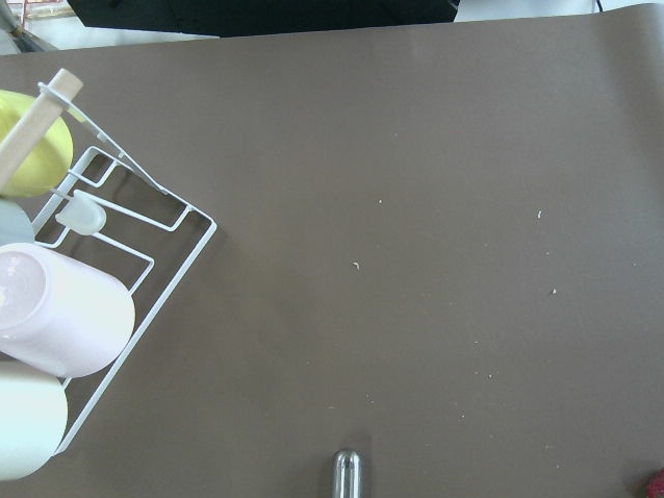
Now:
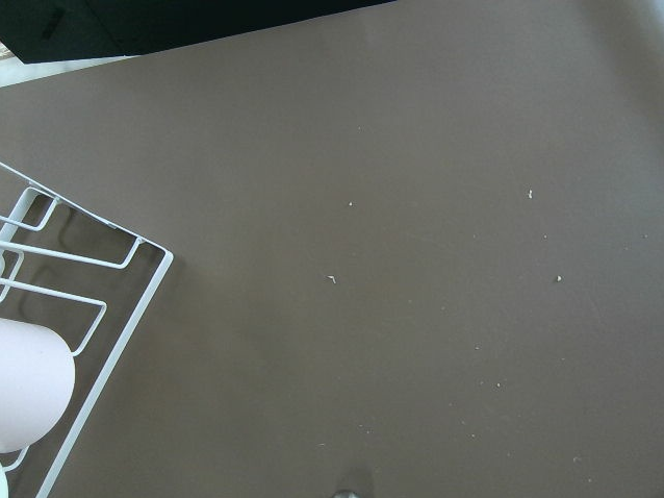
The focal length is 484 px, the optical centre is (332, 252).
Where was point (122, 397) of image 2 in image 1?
[158, 345]
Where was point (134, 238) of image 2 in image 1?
[184, 205]
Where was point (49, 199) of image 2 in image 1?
[108, 160]
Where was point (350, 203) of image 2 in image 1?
[380, 200]
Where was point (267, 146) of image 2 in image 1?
[312, 138]
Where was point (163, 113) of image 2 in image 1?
[221, 94]
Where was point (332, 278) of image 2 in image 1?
[356, 265]
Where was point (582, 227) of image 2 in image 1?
[579, 249]
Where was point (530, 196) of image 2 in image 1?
[539, 216]
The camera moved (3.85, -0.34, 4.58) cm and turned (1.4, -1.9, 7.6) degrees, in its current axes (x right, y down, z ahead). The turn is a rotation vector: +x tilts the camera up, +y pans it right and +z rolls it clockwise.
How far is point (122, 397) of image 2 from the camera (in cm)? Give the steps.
Same point in image 1: (158, 345)
Lens distortion: small
Corrected for the turn = (158, 345) rotated by (-1.4, 1.9, -7.6) degrees = (189, 377)
Shift in x = 189 - 122 = 67 px
Pixels from centre = 189 - 332 = -143 px
Depth = (focal length * move right - pixels from centre * move ahead) / shift = (484 * 3.85 - (-143) * 4.58) / 67 = (1863.4 - (-654.94)) / 67 = 2518.34 / 67 = 37.6 cm
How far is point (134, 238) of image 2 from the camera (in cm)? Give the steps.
Same point in image 1: (184, 205)
Lens distortion: small
Corrected for the turn = (184, 205) rotated by (-1.4, 1.9, -7.6) degrees = (197, 236)
Shift in x = 197 - 134 = 63 px
Pixels from centre = 197 - 332 = -135 px
Depth = (focal length * move right - pixels from centre * move ahead) / shift = (484 * 3.85 - (-135) * 4.58) / 63 = (1863.4 - (-618.3)) / 63 = 2481.7 / 63 = 39.4 cm
